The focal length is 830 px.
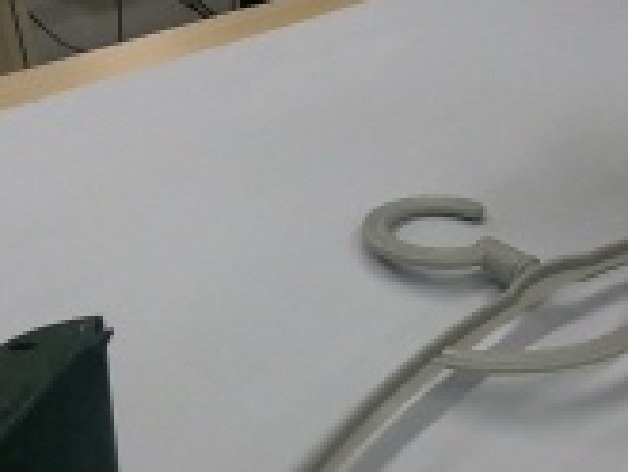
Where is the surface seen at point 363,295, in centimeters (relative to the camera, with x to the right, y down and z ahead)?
(2.0, 2.3, 31.8)

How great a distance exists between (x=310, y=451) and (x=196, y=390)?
0.156 feet

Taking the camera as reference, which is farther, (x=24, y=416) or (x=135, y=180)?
(x=135, y=180)

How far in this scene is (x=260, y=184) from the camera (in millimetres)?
391

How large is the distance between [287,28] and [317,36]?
0.073 feet

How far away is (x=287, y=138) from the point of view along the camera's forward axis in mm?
430

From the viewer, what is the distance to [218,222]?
36.4cm

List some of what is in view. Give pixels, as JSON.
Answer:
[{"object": "hanger", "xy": [553, 355]}]

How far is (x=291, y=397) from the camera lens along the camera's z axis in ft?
0.892

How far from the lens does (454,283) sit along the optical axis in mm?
323

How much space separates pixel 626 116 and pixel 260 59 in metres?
0.221

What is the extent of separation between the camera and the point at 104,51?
0.588 meters

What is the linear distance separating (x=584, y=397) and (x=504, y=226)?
10.6 cm

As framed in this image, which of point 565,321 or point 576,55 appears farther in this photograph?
point 576,55

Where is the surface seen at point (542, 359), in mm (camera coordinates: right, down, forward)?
(75, 41, 266)

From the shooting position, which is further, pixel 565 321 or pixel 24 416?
pixel 565 321

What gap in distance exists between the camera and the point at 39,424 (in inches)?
3.09

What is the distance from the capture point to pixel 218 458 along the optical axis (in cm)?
25.0
